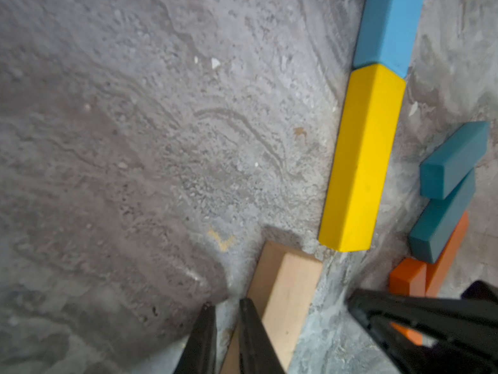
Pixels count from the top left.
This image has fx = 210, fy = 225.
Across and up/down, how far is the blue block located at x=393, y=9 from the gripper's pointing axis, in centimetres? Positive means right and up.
(7.8, 11.3)
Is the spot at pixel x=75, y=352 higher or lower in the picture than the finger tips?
lower
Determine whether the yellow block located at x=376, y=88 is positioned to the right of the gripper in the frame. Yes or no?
yes
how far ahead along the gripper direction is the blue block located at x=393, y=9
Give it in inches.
2.5
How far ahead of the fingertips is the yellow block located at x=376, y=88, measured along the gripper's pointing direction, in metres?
0.050
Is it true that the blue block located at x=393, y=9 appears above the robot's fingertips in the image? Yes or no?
yes
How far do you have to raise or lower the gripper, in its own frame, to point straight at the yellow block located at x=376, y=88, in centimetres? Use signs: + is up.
8.1
